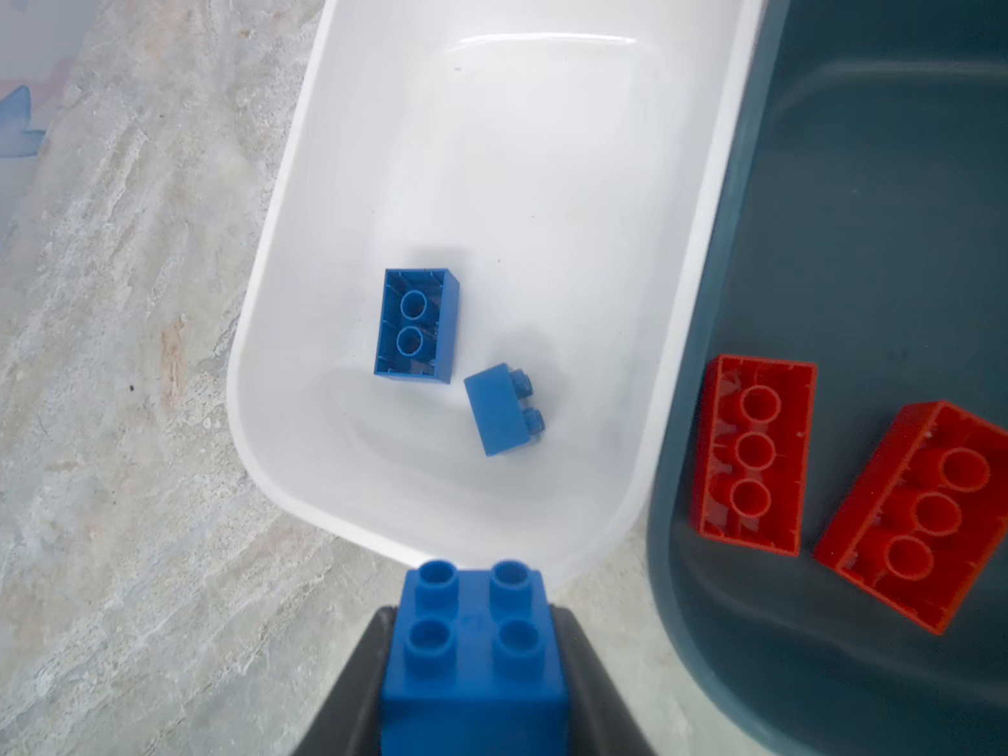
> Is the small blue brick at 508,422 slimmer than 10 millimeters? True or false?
false
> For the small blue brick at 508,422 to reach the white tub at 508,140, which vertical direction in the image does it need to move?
up
